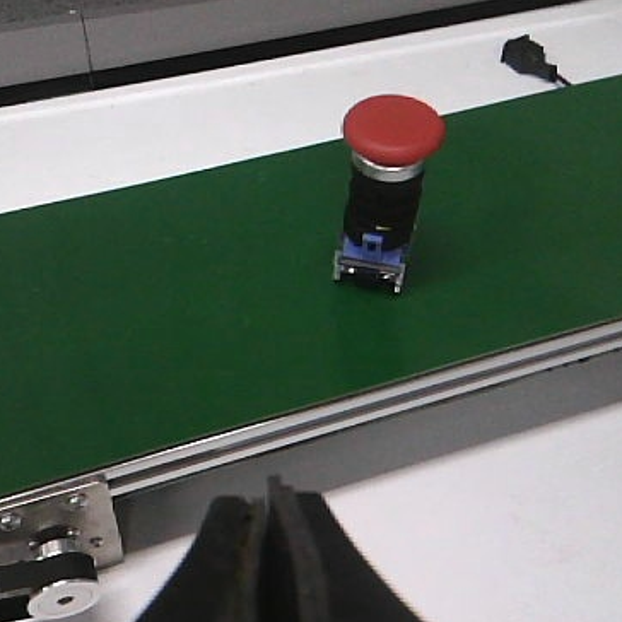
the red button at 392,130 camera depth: 30 cm
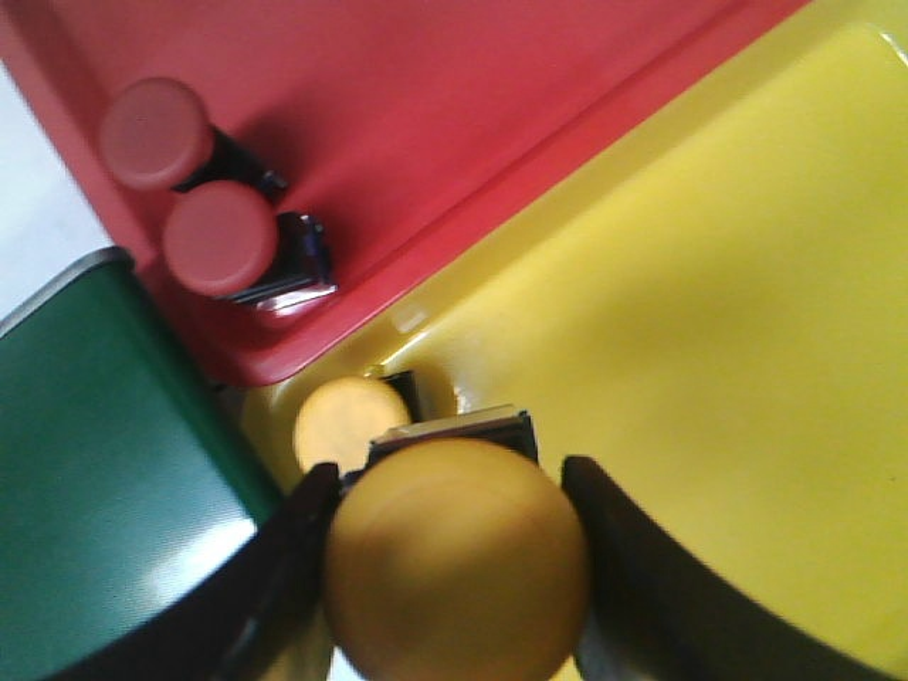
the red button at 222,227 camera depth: 23 cm
